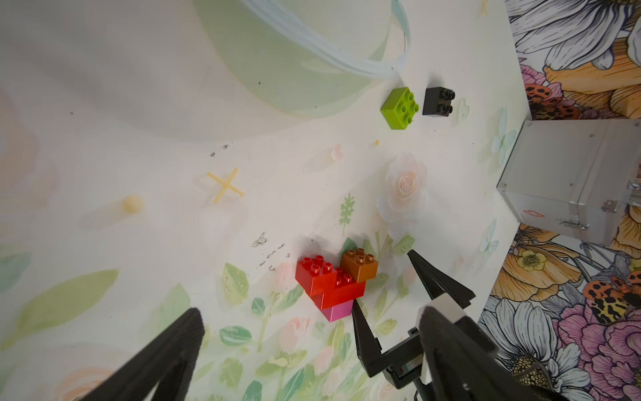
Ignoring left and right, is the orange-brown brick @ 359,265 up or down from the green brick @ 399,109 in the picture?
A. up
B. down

B

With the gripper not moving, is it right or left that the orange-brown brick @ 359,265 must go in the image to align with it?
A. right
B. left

B

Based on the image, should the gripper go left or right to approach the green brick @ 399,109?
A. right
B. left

A

